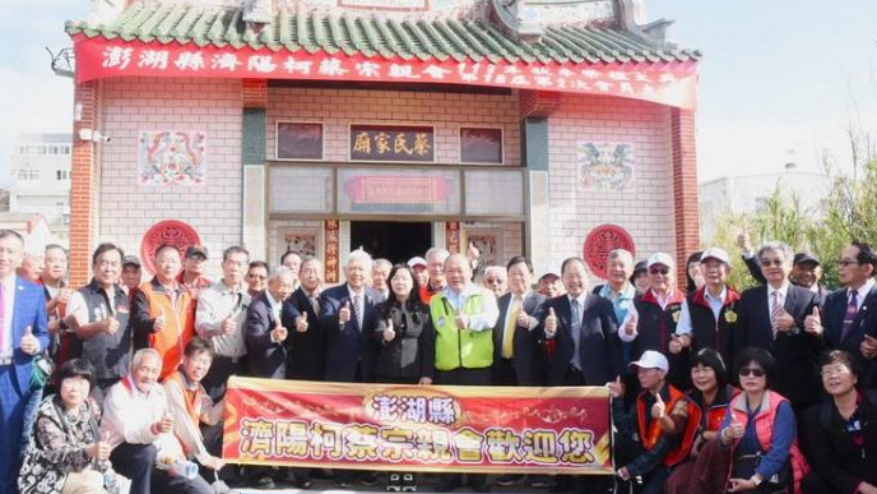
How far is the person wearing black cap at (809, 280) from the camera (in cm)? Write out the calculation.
Opposite edges: (792, 263), (828, 291)
Actual size ≈ 33.9 cm
Size in the image = √((828 - 792)² + (291 - 263)²) = 46 px
Focal length ≈ 780 px
Distance = focal length · actual size / size in the image = 780 · 33.9 / 46 = 574.8 cm
